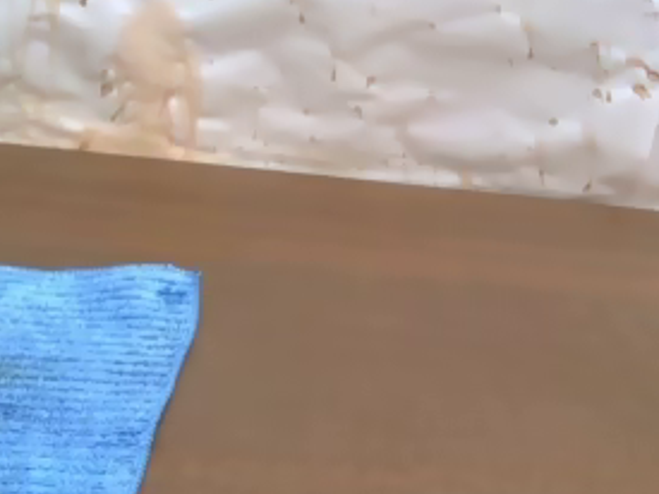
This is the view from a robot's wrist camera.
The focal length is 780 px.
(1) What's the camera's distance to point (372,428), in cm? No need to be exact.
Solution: 37 cm
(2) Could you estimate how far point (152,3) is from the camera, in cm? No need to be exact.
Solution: 57 cm
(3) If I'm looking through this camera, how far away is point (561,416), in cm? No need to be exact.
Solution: 39 cm
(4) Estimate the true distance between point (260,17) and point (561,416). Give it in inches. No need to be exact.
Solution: 14 in
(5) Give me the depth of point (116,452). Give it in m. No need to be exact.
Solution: 0.33 m
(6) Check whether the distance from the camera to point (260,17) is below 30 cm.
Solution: No
